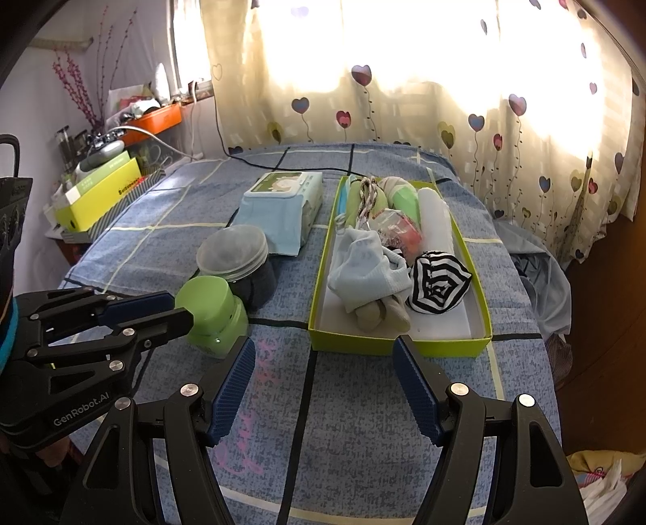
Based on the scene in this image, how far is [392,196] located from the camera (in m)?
0.302

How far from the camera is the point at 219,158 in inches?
23.91

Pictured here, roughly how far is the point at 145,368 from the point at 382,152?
1.902 ft

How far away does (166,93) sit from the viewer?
1.812 feet

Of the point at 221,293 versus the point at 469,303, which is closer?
the point at 221,293

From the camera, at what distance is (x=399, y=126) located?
52.7cm

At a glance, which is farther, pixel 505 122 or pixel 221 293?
pixel 505 122

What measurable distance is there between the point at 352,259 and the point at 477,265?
18.1 cm

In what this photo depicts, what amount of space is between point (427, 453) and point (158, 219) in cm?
52.4

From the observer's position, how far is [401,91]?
461mm

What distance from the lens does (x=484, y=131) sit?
44.5cm

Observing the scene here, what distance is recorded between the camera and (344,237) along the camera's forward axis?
22.6 centimetres

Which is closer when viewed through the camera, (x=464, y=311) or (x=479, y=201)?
(x=464, y=311)

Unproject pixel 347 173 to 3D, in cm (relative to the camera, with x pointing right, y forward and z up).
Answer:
(5.0, 46.2, 20.0)

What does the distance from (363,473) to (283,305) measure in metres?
0.168

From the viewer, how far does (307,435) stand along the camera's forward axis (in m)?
0.153

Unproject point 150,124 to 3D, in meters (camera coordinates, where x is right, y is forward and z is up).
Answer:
(-0.525, 0.518, 0.460)
